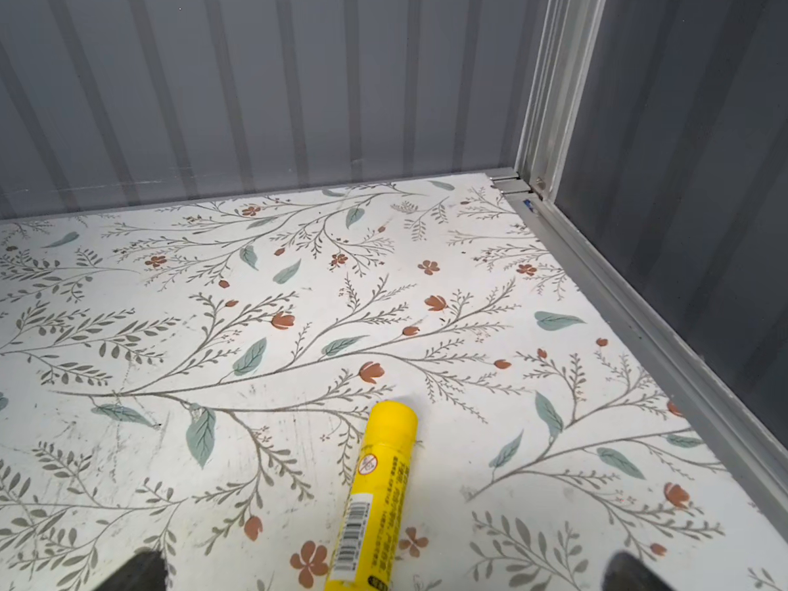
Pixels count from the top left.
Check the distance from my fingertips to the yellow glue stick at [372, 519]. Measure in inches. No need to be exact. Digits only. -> 3
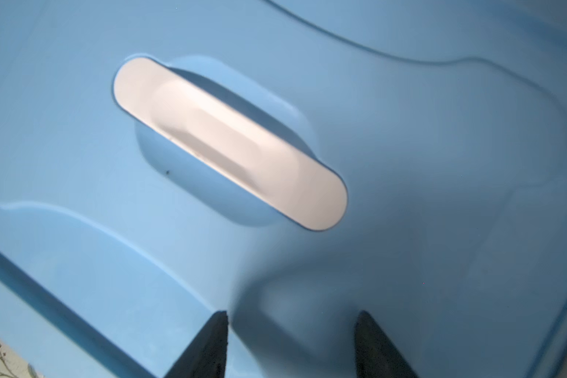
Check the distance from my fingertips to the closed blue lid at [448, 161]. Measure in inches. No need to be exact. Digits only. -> 3
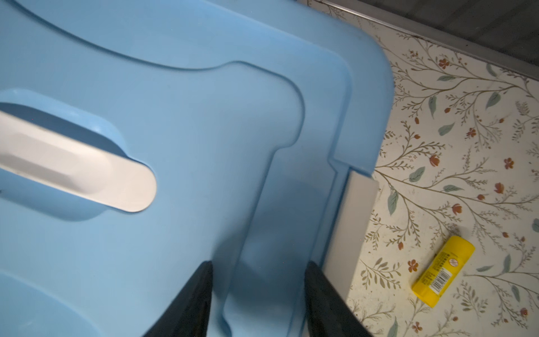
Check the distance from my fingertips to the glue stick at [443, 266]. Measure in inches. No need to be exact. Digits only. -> 12
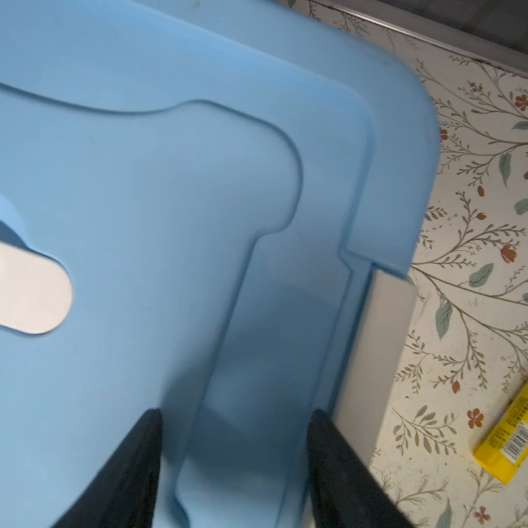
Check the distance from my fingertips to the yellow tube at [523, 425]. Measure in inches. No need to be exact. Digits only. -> 12
